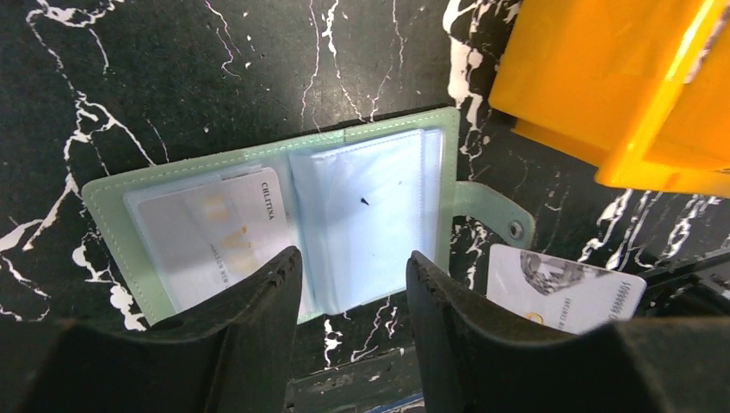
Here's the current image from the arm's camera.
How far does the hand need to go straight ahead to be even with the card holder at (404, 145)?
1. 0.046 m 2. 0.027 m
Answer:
1
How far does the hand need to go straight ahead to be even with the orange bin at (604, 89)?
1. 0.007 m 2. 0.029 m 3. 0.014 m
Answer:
2
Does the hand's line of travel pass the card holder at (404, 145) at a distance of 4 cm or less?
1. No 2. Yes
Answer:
2
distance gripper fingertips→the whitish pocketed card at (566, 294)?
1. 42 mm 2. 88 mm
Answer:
2
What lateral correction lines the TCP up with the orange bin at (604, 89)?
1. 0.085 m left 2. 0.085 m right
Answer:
2
